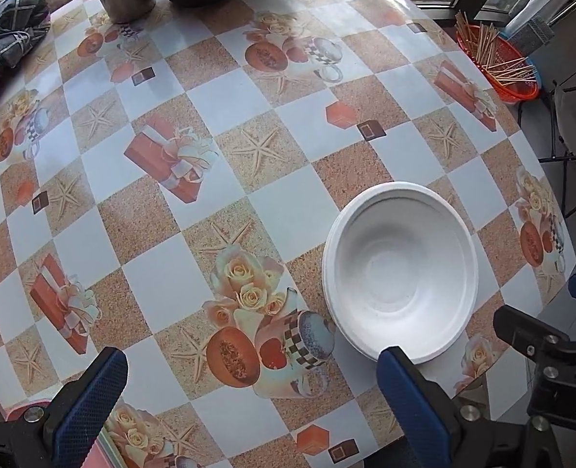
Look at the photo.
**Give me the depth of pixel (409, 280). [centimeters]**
approx. 24.2 cm

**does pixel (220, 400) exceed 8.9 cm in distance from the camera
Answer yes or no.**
yes

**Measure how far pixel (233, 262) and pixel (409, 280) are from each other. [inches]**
approx. 5.9 in

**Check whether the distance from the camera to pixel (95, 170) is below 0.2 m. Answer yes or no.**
no

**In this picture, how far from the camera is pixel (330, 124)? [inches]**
approx. 10.6 in

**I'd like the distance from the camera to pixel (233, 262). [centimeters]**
approx. 23.9 cm

